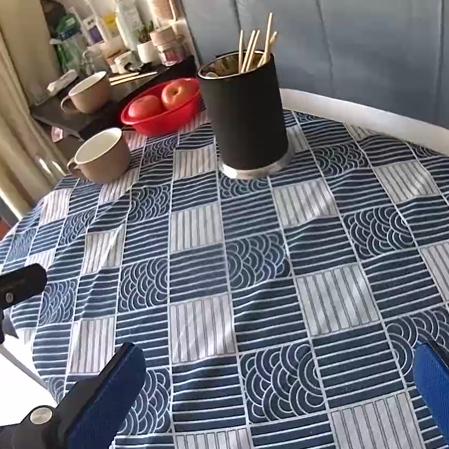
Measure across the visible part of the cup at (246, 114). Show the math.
Real size ≈ 9.9 cm
Edge pixels: (210, 122), (282, 107)
Size in pixels = √((282 - 210)² + (122 - 107)²) = 74 px
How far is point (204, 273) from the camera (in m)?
0.390
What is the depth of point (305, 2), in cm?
44.9
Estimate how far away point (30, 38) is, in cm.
76.1
